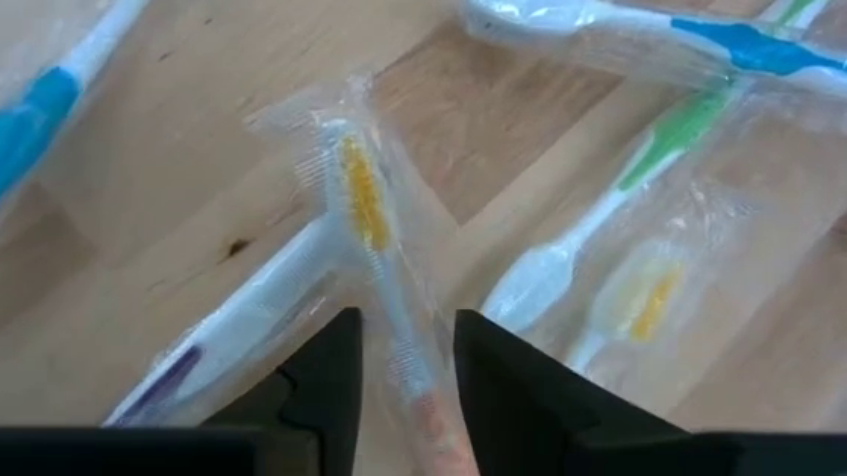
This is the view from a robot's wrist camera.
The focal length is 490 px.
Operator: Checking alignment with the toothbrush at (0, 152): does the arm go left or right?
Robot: left
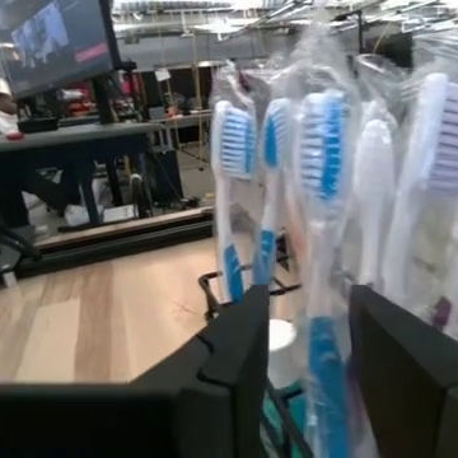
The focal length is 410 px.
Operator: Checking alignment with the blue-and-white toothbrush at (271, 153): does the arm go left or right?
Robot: left
